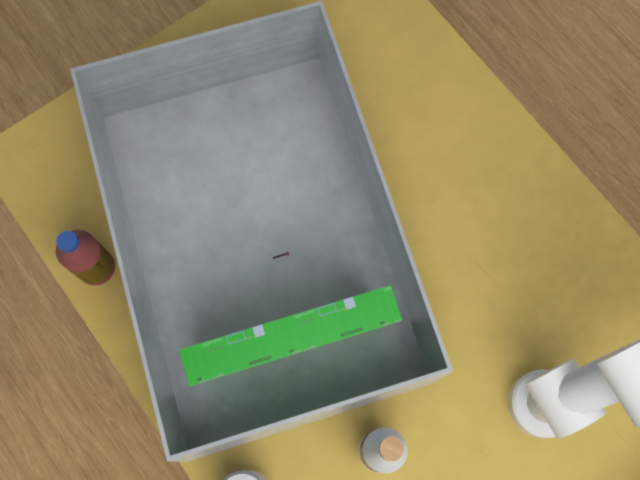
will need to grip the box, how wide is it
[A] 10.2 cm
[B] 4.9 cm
[B] 4.9 cm
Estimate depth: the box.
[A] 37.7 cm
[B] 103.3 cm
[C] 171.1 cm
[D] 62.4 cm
[B] 103.3 cm
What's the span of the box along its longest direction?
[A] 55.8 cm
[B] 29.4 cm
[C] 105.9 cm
[B] 29.4 cm
